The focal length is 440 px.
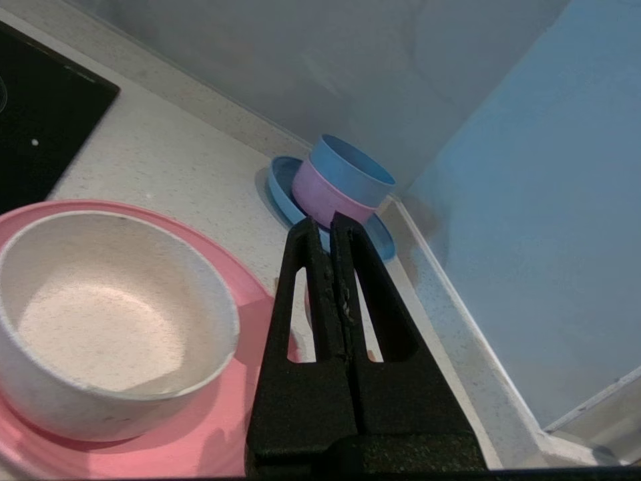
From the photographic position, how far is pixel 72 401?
16.6 cm

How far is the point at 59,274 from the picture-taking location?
245 millimetres

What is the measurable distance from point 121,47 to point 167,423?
53.0cm

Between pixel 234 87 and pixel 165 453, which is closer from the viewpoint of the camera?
pixel 165 453

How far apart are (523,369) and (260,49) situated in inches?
21.29

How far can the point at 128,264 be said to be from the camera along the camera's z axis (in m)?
0.27

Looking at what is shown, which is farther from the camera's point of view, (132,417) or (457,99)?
(457,99)

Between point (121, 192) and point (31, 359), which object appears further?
point (121, 192)

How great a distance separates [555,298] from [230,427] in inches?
14.90

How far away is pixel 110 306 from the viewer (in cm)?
26.3

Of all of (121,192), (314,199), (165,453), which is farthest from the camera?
(314,199)

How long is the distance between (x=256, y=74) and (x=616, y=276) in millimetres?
526

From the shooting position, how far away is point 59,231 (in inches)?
8.86

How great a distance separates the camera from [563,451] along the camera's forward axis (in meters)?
0.42

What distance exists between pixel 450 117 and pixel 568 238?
0.32 metres

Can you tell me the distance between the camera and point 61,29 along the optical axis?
546 millimetres

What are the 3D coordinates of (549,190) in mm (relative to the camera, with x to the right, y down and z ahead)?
(276, -60, 541)

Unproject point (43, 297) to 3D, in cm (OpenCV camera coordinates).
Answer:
(-15.8, 3.3, 23.6)

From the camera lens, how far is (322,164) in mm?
545

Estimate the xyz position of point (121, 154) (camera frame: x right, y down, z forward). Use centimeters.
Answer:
(-20.3, -8.7, 42.8)

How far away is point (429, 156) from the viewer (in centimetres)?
77.2

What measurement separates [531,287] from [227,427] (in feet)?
1.28

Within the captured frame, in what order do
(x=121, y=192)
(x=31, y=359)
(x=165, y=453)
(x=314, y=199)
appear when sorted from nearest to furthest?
(x=31, y=359) → (x=165, y=453) → (x=121, y=192) → (x=314, y=199)
